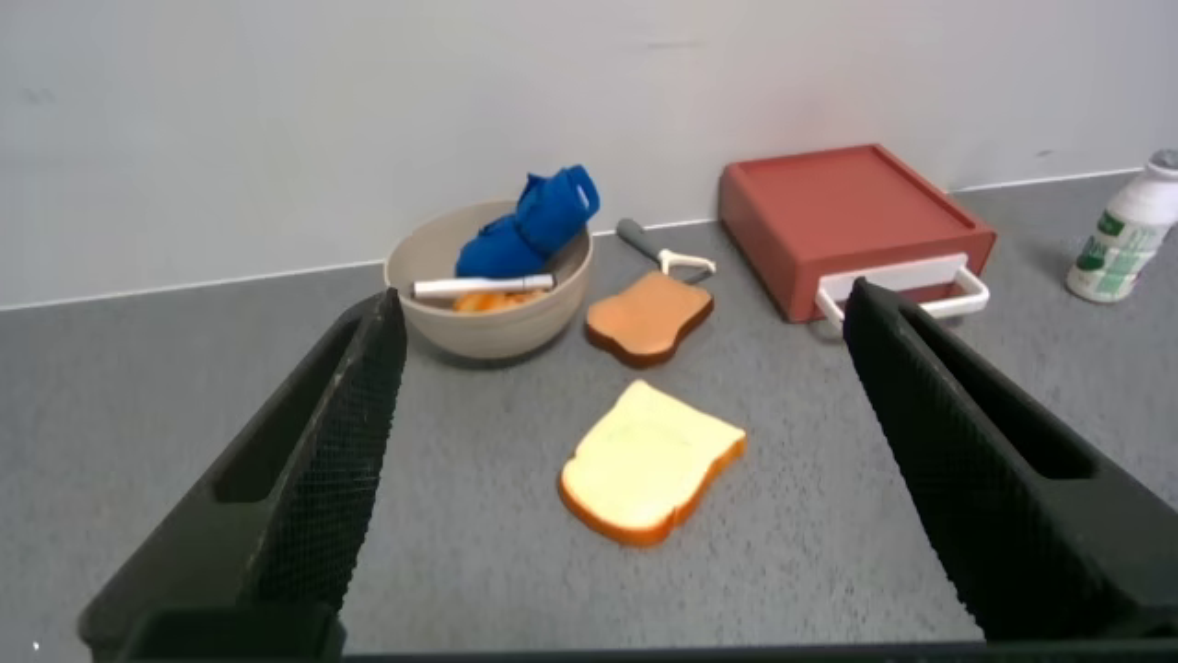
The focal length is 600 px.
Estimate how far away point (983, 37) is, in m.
0.653
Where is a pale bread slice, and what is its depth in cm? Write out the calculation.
Location: (656, 450)
Endpoints: (598, 420), (696, 504)
Apparent size = √((696 − 598)² + (504 − 420)²) = 129 px
Actual size ≈ 10.5 cm
Distance = focal length × actual size / apparent size = 600 × 10.5 / 129 = 48.8 cm
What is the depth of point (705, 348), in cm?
58.1
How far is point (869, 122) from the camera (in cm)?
70.1
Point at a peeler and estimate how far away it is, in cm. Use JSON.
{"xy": [632, 232], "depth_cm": 72.2}
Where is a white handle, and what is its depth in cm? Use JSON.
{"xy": [913, 275], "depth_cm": 56.9}
